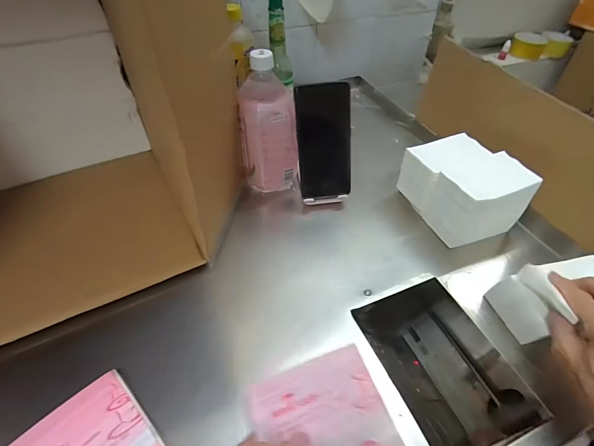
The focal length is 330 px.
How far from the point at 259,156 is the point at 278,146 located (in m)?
0.033

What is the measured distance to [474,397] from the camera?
1.520ft

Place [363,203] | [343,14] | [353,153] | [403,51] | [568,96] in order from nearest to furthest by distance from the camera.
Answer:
1. [363,203]
2. [353,153]
3. [343,14]
4. [403,51]
5. [568,96]

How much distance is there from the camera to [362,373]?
1.055ft

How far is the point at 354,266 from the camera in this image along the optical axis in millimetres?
457

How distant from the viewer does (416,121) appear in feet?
2.103

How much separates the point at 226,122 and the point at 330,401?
0.366 m

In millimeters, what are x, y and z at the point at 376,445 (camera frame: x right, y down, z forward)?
(67, 188, 281)

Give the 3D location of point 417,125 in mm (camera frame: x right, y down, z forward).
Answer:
(233, -188, 645)

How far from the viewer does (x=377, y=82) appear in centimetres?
79.0

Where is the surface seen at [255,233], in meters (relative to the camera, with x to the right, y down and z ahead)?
(-0.063, 0.016, 0.508)

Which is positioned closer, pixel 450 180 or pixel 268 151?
pixel 450 180

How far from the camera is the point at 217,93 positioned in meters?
0.449

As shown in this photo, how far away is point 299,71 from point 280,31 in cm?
21.2

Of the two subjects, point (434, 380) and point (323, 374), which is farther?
point (434, 380)

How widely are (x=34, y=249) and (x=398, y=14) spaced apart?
2.677 ft

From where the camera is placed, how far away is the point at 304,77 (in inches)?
28.69

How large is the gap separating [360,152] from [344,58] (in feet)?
0.879

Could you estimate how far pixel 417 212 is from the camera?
503 millimetres

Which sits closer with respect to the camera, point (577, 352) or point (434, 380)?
point (577, 352)

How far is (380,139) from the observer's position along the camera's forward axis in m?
0.647

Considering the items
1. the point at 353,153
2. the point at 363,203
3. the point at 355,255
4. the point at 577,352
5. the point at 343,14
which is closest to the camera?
the point at 577,352

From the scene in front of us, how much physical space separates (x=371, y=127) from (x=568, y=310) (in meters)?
0.470
